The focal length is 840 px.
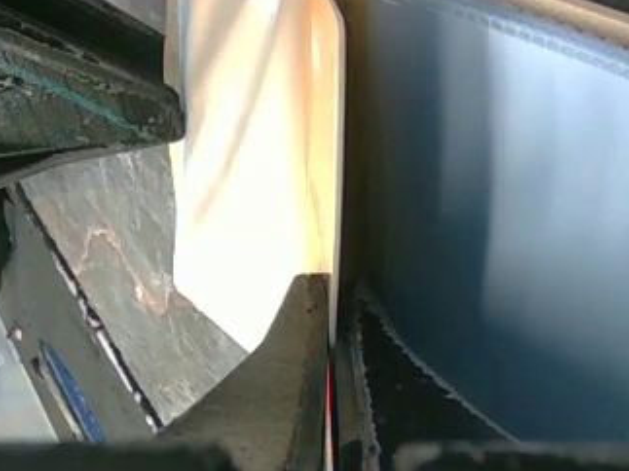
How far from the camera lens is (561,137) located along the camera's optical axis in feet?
0.343

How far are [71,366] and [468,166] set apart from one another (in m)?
0.298

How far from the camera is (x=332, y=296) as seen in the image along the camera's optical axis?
0.131 m

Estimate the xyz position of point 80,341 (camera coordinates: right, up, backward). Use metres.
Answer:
(-0.097, -0.044, -0.359)

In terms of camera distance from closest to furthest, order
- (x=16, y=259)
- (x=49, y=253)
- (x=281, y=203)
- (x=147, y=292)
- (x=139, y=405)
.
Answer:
(x=281, y=203)
(x=147, y=292)
(x=139, y=405)
(x=49, y=253)
(x=16, y=259)

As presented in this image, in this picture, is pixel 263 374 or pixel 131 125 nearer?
pixel 263 374

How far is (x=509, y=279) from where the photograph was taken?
0.119 m

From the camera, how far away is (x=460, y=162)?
0.401ft

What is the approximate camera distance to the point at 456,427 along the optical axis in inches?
3.26

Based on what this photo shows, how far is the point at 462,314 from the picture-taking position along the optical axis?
0.130 metres

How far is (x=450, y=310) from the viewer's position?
0.132m

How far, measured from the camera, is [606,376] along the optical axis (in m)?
0.108

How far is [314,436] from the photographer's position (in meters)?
0.082

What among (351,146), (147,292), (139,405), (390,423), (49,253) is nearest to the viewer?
(390,423)

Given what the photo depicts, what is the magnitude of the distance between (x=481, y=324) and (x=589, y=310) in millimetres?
22

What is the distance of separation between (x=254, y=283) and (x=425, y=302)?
56 millimetres

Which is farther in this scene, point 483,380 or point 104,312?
point 104,312

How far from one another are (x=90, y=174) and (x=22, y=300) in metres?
0.161

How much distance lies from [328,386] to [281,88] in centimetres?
7.1

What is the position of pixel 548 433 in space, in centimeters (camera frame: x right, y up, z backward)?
(3.3, -2.8, -12.0)

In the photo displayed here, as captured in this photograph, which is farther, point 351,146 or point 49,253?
point 49,253

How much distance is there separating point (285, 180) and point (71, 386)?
0.843 ft

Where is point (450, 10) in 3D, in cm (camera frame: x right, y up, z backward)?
(1.9, 3.2, -11.6)
